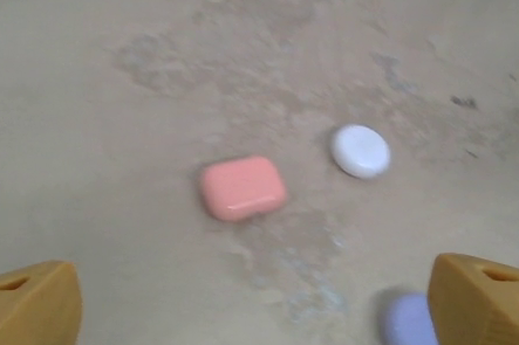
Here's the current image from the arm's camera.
1. Taking the pink case at (243, 187) as the fixed target, in which direction, right or left, must the purple case at (414, 333) travel within the frame?
Left
2. Which is it in the photo: is the pink case at (243, 187) to the left or to the right of the white case at (360, 151)?
Left
3. Is the width of the white case at (360, 151) greater than 29 mm? Yes or no?
Yes
4. Where is the pink case at (243, 187) vertically in the frame compared to the purple case at (414, 333), up or down?
Up
